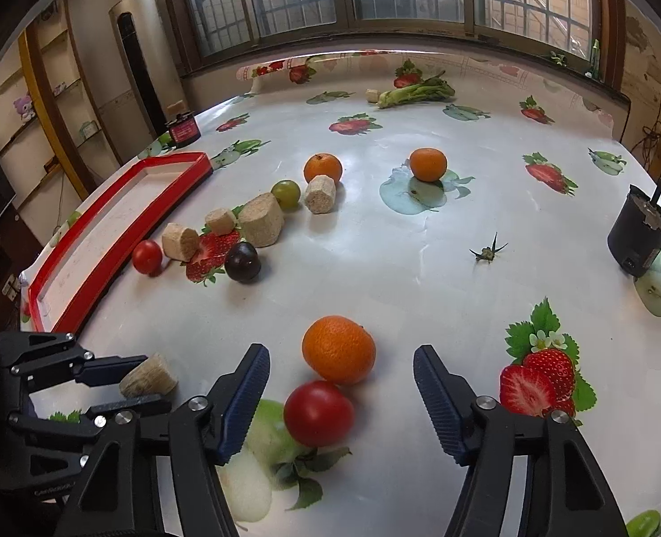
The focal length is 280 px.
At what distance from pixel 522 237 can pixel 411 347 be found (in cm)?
13.6

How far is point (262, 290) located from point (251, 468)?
0.117 metres

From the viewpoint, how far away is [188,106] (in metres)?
1.788

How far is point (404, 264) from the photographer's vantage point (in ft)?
0.601

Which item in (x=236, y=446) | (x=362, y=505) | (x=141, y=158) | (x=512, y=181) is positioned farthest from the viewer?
(x=141, y=158)

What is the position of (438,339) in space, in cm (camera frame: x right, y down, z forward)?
(6.2, 4.0, 14.5)

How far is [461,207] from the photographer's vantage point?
0.212 meters

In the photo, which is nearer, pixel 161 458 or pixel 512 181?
pixel 161 458

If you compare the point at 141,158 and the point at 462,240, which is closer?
the point at 462,240

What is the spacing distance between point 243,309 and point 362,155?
0.692 ft

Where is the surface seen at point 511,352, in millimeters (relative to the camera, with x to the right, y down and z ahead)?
(105, 48, 129)

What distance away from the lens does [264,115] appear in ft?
1.494

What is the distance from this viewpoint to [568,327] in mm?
128

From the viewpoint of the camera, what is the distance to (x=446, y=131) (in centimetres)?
31.5

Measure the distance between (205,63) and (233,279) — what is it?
7.527 ft

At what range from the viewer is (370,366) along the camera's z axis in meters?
0.123

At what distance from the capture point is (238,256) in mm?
183

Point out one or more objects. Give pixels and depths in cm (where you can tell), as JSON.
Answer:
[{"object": "orange", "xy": [339, 350], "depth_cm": 12.0}, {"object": "small red bottle", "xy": [182, 130], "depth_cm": 42.3}, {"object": "red tomato", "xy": [319, 413], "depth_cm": 10.6}, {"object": "black cup", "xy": [640, 236]}, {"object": "green grape", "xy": [285, 193], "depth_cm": 22.6}]
